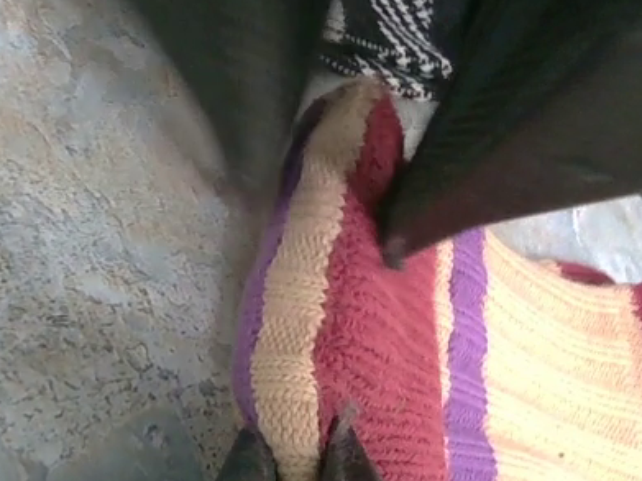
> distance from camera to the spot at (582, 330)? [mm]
160 millimeters
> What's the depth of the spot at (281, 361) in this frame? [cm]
8.7 centimeters
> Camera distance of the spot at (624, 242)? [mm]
223 millimeters
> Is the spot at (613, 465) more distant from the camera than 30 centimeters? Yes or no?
No
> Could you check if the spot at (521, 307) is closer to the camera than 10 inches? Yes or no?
Yes
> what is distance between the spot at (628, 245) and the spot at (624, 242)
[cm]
0.2 centimeters
